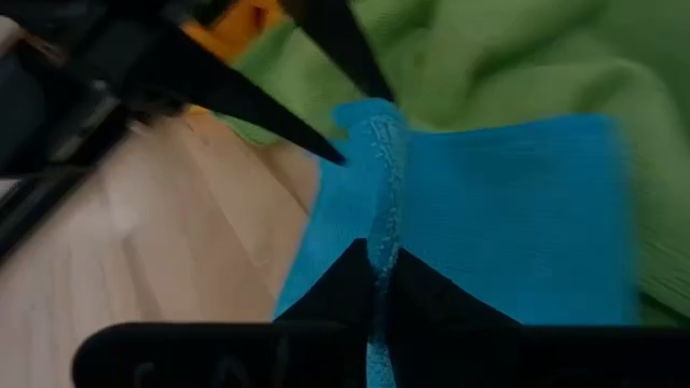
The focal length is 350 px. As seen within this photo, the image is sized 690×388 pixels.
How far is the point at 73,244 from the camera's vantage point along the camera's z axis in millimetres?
317

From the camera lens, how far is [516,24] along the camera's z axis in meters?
0.149

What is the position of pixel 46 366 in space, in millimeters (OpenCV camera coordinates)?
(-229, 129, 263)

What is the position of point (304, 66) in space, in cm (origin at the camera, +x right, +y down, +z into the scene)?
(-2.8, -8.4, 22.3)

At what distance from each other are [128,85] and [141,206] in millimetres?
218

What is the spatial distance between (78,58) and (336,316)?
116 mm

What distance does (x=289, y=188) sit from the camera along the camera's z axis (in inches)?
9.05

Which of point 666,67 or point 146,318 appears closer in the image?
point 666,67

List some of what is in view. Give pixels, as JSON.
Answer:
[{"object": "blue towel", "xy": [380, 233]}]

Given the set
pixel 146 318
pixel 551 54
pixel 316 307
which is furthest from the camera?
pixel 146 318

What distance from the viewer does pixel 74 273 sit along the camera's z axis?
297 mm

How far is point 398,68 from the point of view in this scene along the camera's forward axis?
7.88 inches

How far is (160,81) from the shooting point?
112 mm

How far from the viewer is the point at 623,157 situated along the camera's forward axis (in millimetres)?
114

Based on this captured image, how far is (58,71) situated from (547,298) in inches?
6.83

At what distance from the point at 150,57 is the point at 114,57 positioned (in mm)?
12

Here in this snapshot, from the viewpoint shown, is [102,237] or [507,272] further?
[102,237]

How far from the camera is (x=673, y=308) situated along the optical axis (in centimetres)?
10.0
